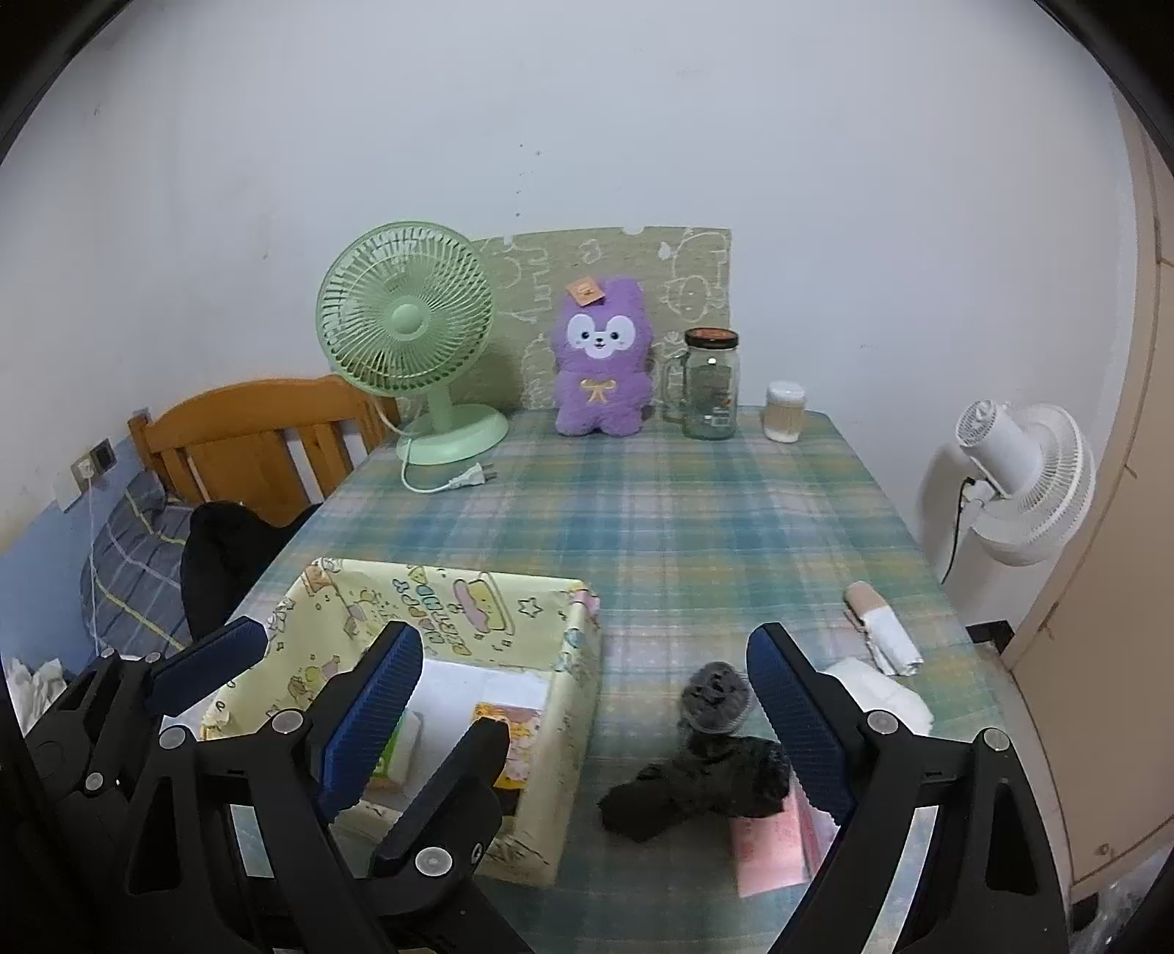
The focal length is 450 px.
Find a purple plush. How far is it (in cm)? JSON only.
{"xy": [602, 360], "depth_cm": 56.3}
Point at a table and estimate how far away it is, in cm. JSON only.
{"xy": [698, 514], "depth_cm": 45.1}
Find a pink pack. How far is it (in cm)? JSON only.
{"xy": [778, 845], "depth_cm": 17.7}
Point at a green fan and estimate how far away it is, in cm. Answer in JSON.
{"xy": [408, 338], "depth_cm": 45.1}
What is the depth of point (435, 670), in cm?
29.9
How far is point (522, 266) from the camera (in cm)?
58.8
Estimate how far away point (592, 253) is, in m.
0.57
